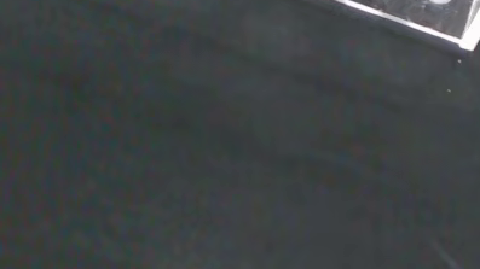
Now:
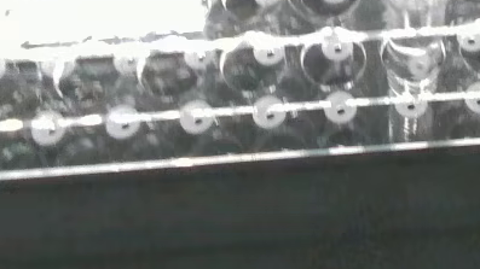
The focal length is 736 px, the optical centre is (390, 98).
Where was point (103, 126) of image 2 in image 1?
out of view
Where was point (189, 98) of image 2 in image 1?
out of view
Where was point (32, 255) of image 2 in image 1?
out of view
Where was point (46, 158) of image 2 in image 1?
out of view
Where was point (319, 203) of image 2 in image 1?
out of view
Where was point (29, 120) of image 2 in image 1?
out of view
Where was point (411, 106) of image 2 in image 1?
out of view
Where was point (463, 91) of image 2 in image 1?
out of view
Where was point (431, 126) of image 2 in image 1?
out of view
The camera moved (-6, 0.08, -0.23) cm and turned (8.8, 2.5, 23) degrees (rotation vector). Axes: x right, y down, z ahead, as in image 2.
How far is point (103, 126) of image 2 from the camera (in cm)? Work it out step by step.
In image 1: out of view, so can't triangulate
Estimated depth ≈ 26.0 cm
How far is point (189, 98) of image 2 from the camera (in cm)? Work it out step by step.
In image 1: out of view, so can't triangulate
Estimated depth ≈ 26.5 cm
